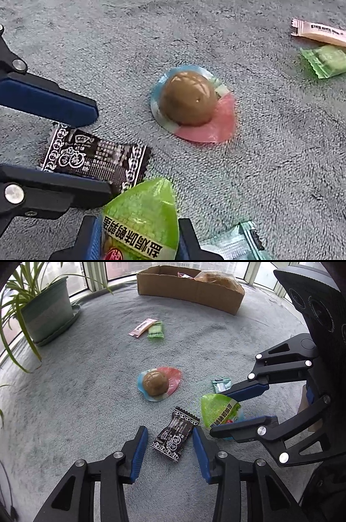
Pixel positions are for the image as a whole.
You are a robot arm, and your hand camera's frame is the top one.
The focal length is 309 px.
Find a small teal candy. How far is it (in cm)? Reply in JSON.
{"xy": [239, 250], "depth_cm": 11.7}
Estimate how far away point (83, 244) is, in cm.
9.7
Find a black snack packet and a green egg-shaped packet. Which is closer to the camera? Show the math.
Black snack packet: pixel (96, 158), depth: about 14.2 cm
Green egg-shaped packet: pixel (139, 243), depth: about 10.5 cm
Comparison: 10.5 < 14.2
Closer: green egg-shaped packet
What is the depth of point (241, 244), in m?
0.118
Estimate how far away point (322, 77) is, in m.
0.146
